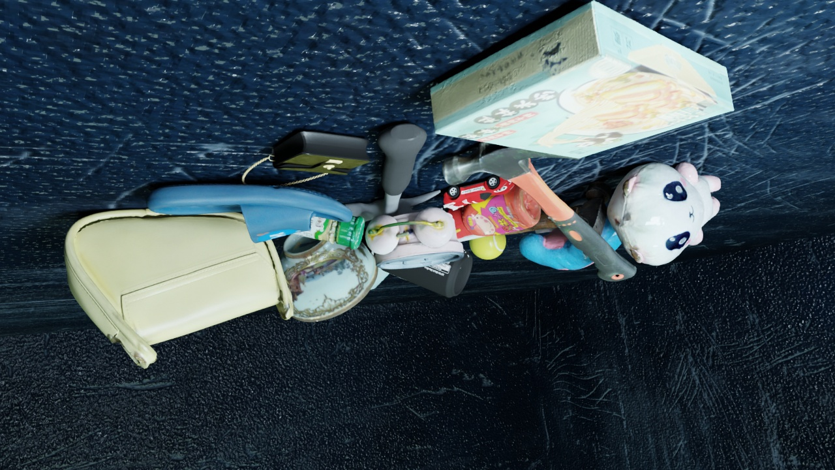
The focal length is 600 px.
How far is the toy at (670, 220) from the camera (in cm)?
80.3
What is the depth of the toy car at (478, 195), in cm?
77.0
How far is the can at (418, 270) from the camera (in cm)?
94.5
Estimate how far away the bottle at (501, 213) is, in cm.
84.1
